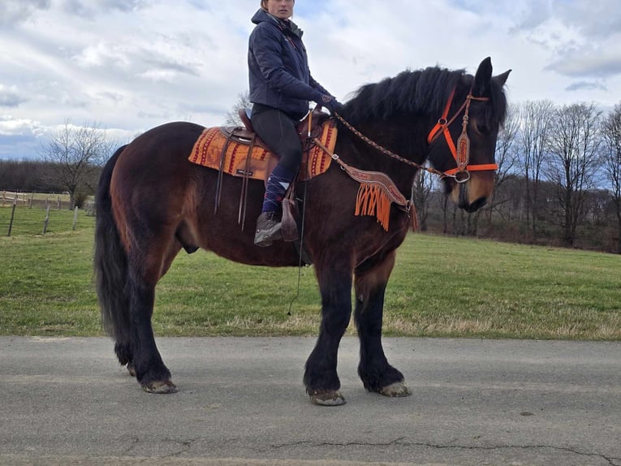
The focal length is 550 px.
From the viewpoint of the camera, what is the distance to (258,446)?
3.53 meters

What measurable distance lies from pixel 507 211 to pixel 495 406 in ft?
179

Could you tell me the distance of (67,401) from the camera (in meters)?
4.33

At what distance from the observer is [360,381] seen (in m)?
5.10

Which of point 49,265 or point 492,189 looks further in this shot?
point 49,265

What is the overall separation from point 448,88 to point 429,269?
13.4 m

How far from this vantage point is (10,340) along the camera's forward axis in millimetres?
6319

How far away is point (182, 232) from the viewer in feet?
17.2

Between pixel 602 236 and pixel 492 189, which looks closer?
pixel 492 189

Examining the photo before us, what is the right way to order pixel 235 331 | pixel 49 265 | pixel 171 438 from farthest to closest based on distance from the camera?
pixel 49 265 → pixel 235 331 → pixel 171 438

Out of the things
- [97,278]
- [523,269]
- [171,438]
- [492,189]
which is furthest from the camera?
[523,269]

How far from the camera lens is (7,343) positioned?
6.15 meters

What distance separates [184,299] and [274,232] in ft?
22.3

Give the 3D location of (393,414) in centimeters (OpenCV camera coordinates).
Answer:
(63, 138, 416)

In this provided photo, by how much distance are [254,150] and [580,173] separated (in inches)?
2107

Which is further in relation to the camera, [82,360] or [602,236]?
[602,236]

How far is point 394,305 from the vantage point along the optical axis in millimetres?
10593

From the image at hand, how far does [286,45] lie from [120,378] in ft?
11.1

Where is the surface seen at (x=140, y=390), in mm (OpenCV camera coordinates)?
(-1469, 1360, 4720)

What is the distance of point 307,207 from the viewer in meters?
4.63

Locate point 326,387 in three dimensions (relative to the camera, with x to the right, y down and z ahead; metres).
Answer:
(0.13, 1.24, 4.37)

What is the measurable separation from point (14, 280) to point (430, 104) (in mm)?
10869

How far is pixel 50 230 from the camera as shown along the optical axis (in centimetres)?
2765
